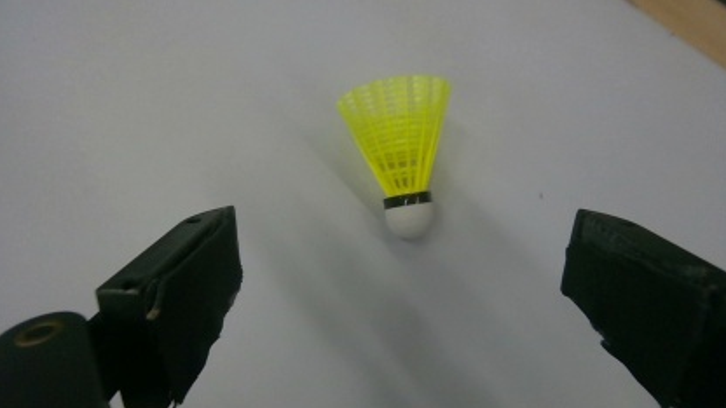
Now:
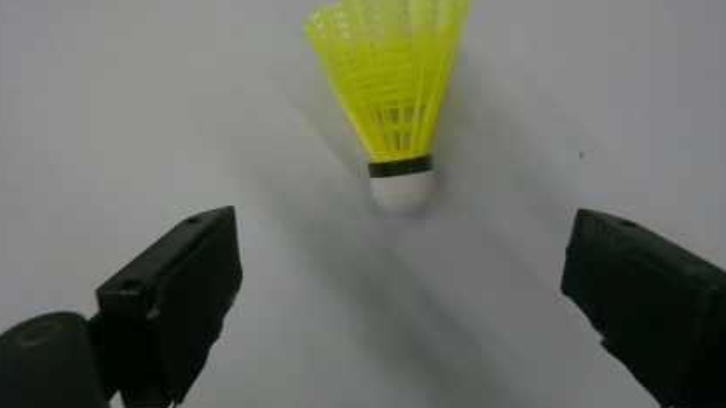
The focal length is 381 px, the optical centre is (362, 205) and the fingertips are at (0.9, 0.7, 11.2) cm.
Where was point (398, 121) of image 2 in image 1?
[406, 165]
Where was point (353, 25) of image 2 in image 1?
[376, 100]
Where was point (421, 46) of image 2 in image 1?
[422, 114]
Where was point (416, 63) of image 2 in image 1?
[419, 125]
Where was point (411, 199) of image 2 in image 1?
[418, 224]
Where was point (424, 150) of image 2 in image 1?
[426, 187]
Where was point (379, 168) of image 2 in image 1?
[392, 201]
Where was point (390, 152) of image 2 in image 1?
[400, 188]
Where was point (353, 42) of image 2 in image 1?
[375, 111]
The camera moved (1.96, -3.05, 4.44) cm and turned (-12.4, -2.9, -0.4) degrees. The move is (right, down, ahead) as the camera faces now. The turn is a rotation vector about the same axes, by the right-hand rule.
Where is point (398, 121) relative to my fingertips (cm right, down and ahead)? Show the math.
Match in image 1: (406, 165)
Lens distortion: small
Without the rotation = (406, 165) rotated by (12.4, 2.9, 0.4) degrees = (429, 78)
Disparity in y = 78 - 121 = -43 px
Pixels from centre = 78 - 205 = -127 px
Depth = (focal length * move down - pixels from centre * move ahead) / disparity = (381 * (-3.05) - (-127) * 4.44) / (-43) = (-1162.05 - (-563.88)) / (-43) = -598.17 / (-43) = 13.9 cm
Right of the camera = (x - centre x) * depth / focal length = (398 - 362) * 13.9 / 381 = 1.3 cm
Down from the camera = (y - centre y) * depth / focal length = (121 - 205) * 13.9 / 381 = -3.1 cm
From the fingertips = (right, down, depth) - fingertips = (1.3, -3.1, 13.9) - (0.9, 0.7, 11.2) = (0.4, -3.8, 2.7) cm
If I closed now, would that point be between the fingertips? no
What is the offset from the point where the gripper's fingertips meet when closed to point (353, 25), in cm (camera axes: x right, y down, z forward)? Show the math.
Match in image 1: (376, 100)
Lens distortion: small
Without the rotation = (376, 100) rotated by (12.4, 2.9, 0.4) degrees = (399, 4)
Disparity in x = 399 - 353 = 46 px
Pixels from centre = 399 - 362 = 37 px
Depth = (focal length * move right - pixels from centre * move ahead) / disparity = (381 * 1.96 - 37 * 4.44) / 46 = (746.76 - 164.28) / 46 = 582.48 / 46 = 12.7 cm
Right of the camera = (x - centre x) * depth / focal length = (353 - 362) * 12.7 / 381 = -0.3 cm
Down from the camera = (y - centre y) * depth / focal length = (25 - 205) * 12.7 / 381 = -6.0 cm
From the fingertips = (right, down, depth) - fingertips = (-0.3, -6.0, 12.7) - (0.9, 0.7, 11.2) = (-1.2, -6.7, 1.5) cm
If I closed now, would that point be between the fingertips? no
